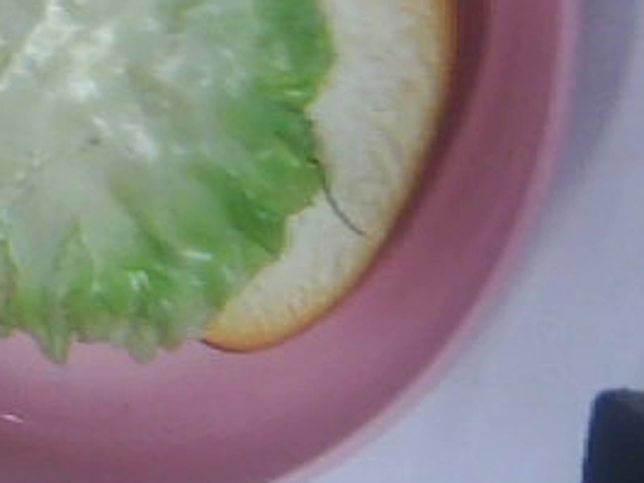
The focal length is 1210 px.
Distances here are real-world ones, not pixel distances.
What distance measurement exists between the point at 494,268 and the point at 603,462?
0.11m

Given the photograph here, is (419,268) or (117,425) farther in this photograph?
(117,425)

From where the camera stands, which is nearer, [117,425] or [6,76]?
[6,76]

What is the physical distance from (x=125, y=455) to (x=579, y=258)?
0.11 meters

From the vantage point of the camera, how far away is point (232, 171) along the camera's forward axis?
0.24 metres

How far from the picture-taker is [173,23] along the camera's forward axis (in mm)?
232

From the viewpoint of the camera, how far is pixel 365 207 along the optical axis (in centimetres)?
23.9

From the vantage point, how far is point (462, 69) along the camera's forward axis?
0.793 ft

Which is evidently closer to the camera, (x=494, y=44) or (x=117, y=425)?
(x=494, y=44)

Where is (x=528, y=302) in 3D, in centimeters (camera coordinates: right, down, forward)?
(4.2, 1.2, 26.1)

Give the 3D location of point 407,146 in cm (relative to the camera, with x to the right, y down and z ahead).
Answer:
(1.6, -1.8, 23.5)

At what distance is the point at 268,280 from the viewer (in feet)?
0.80

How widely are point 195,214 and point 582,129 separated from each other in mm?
79

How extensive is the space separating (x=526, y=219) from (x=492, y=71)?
0.100ft

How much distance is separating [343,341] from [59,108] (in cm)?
7.7

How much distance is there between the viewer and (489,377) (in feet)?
0.87

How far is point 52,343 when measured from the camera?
10.15 inches

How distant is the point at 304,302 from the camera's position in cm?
24.6

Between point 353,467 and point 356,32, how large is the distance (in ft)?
0.33

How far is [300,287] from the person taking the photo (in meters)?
0.24

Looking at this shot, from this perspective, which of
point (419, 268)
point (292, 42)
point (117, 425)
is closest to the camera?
point (292, 42)

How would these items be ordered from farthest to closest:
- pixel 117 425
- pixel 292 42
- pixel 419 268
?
1. pixel 117 425
2. pixel 419 268
3. pixel 292 42

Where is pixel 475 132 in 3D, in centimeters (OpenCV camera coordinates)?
(3.0, -2.2, 24.5)
